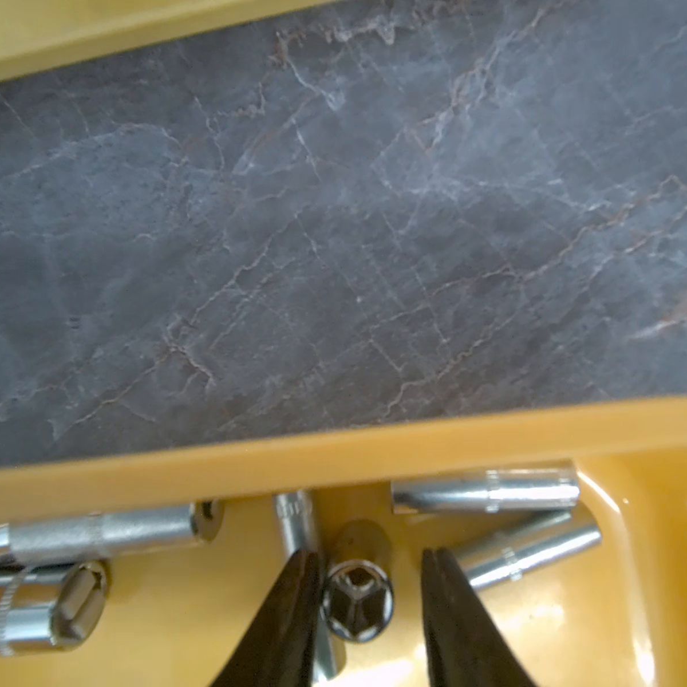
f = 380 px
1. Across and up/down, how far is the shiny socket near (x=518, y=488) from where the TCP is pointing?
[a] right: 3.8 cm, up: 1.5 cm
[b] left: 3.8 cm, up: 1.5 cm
[a]
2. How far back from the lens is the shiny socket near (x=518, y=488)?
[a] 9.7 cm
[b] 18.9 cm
[a]
